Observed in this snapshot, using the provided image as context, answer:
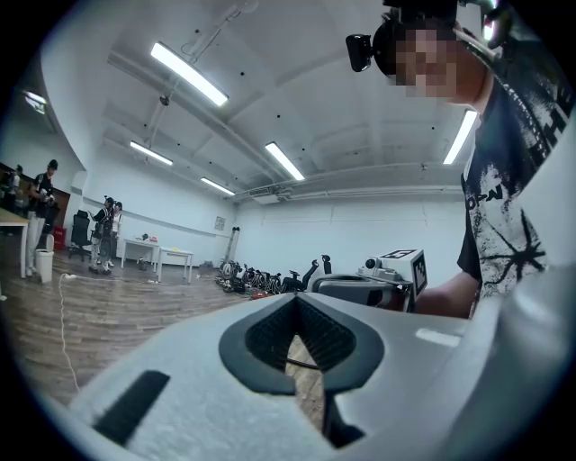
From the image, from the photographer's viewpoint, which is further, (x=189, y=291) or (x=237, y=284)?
(x=237, y=284)

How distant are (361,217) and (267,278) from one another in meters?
3.199

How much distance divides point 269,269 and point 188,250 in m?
3.096

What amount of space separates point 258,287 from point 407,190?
4552mm

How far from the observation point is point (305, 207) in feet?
14.161

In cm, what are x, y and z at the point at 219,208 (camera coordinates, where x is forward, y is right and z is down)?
(527.9, -308.1, -82.6)

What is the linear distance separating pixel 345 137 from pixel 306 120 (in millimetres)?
988

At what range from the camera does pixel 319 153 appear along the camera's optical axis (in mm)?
3298

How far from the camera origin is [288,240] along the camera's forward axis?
429.0 centimetres

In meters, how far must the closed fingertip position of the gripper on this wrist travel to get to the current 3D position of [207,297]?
3.068

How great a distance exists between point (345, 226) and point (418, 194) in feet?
7.136

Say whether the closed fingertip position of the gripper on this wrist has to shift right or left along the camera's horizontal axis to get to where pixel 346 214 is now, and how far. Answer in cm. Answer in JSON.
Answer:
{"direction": "right", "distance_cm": 146.6}

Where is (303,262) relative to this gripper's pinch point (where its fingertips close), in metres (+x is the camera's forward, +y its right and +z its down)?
(3.737, 0.307, 0.936)

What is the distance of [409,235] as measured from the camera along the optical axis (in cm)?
269.9

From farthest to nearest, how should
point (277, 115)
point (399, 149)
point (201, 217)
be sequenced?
point (201, 217) → point (399, 149) → point (277, 115)

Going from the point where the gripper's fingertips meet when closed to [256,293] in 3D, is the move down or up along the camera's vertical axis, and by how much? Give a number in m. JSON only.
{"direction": "down", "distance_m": 0.984}

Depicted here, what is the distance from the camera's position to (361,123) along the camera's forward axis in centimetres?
226.5

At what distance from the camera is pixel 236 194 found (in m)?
4.566

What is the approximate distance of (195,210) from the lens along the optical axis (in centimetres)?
443.8

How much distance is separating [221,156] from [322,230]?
141.27 inches

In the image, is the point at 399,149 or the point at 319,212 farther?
the point at 319,212

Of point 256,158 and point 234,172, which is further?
point 234,172

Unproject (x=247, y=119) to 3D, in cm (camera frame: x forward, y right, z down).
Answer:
(232.0, -93.2, -226.7)

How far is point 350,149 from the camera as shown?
9.971ft

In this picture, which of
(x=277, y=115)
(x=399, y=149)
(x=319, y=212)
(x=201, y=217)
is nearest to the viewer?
(x=277, y=115)

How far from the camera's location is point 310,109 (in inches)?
83.58

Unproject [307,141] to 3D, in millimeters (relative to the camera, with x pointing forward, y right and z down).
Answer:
(2923, 345, -2057)
